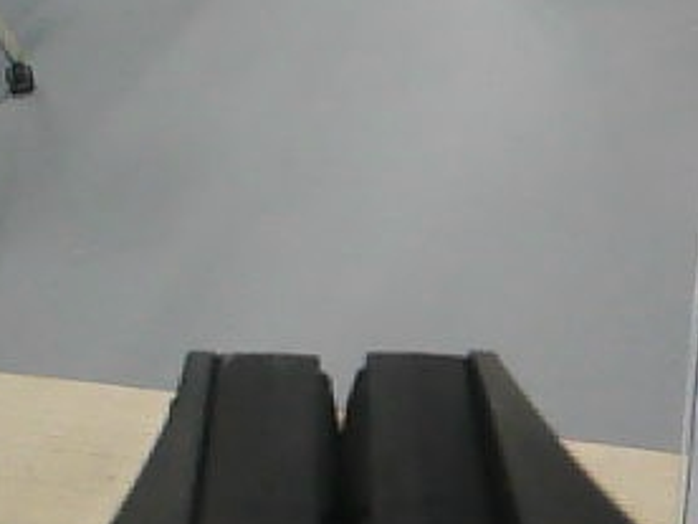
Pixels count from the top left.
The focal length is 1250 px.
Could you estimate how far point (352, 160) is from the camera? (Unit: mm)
I'd estimate 1998 millimetres.
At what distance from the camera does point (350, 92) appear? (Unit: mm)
Estimated at 2208 millimetres.
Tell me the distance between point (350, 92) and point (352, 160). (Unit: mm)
Looks like 252 millimetres.
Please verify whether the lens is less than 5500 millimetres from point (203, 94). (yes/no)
yes
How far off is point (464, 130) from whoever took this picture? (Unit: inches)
About 81.0 inches.
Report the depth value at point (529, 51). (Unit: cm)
Looks like 230.4 centimetres.
